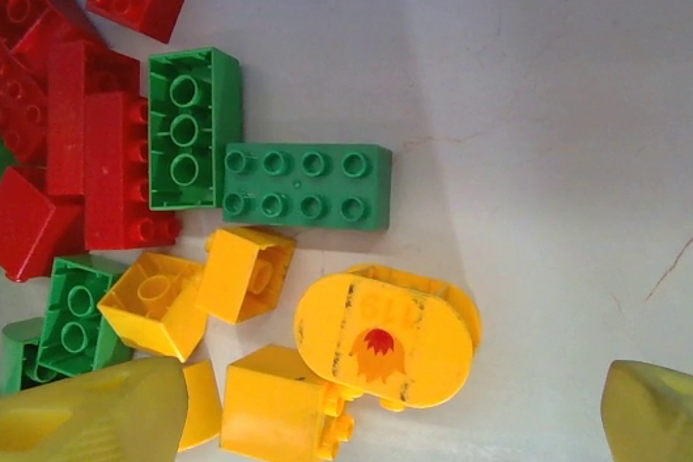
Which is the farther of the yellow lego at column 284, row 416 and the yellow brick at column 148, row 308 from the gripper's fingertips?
the yellow brick
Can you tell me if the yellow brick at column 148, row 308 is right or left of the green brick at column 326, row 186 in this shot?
left
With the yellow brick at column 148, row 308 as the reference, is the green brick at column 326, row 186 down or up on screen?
up
